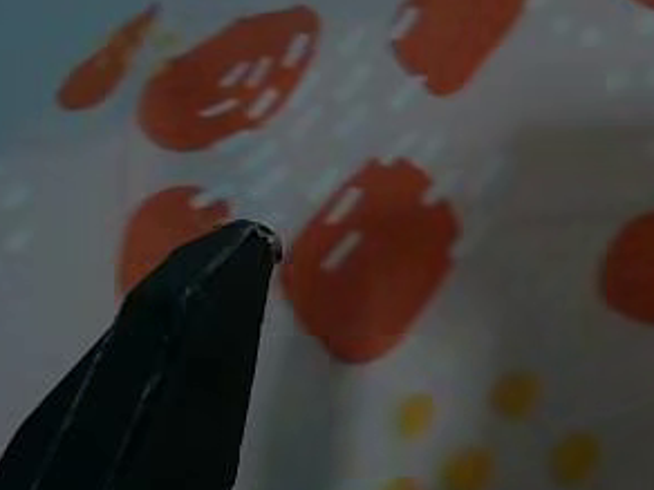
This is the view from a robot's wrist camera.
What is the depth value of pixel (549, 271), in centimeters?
I'd say 12.6 cm.
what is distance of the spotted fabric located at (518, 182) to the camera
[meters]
Maybe 0.134 m.
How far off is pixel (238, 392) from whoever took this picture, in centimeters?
That's 10.2 cm.
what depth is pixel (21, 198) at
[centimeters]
About 18.3 cm.
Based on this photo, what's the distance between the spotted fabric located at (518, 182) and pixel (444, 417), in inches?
That's roughly 1.4 in.
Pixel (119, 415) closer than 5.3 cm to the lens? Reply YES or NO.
NO.
